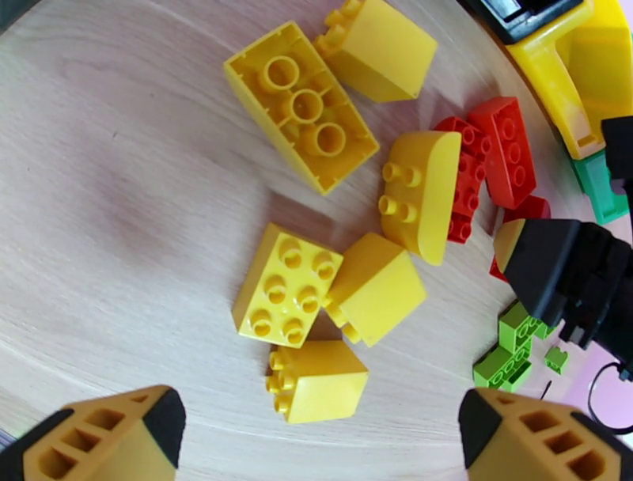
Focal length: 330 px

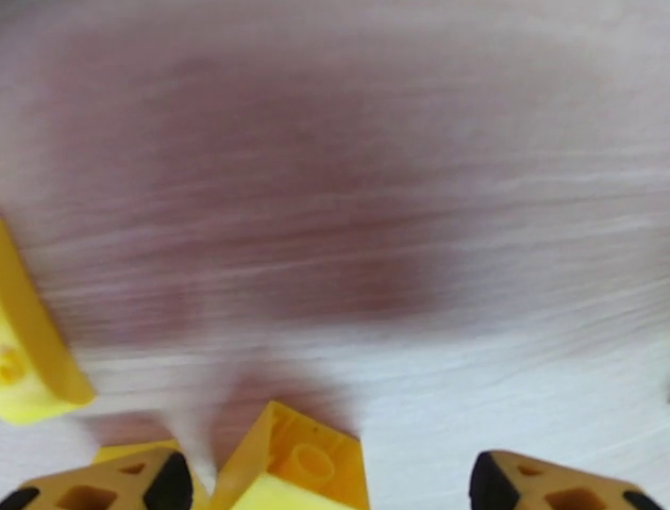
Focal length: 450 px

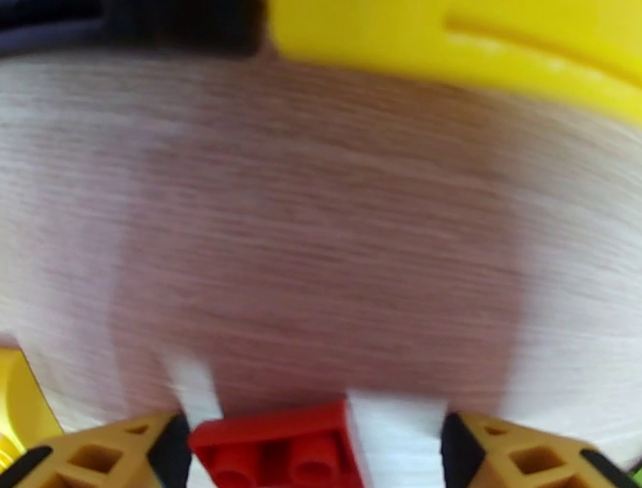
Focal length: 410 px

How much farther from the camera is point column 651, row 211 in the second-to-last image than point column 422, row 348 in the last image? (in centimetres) 2.7
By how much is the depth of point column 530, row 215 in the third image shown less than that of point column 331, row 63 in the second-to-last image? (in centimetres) 2.3
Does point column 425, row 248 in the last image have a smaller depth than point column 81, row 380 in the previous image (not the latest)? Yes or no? yes
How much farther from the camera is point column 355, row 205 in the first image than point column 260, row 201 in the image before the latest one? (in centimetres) 5.4
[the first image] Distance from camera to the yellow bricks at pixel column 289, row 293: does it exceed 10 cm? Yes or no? yes
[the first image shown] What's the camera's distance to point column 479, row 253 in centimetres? 21.0
